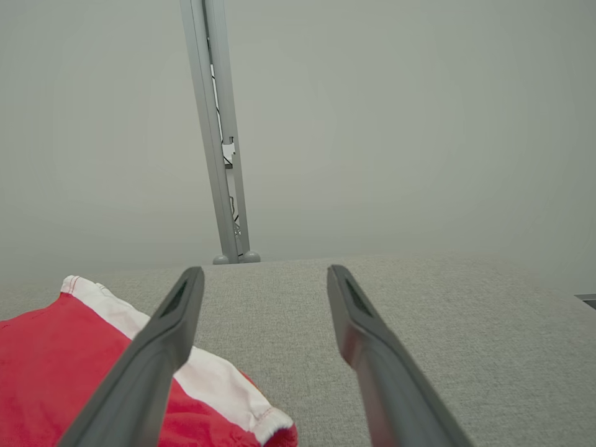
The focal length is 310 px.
For this image, determine the depth of the spot at column 475, row 89.

634 millimeters.

From where this photo was taken, how far away is the spot at column 144, row 256?

686 millimeters.

How long would a straight line from the spot at column 119, row 123 to the spot at column 208, row 243 be?

305 millimeters.

Which one is more in the foreground, the spot at column 208, row 243 or the spot at column 124, row 59?

The spot at column 124, row 59.

Estimate the distance that separates the spot at column 124, row 59 and the spot at column 252, row 393.

629 millimeters.

what is the distance from camera to the spot at column 119, row 123 minus the distance to the spot at column 252, row 393

412 millimeters.

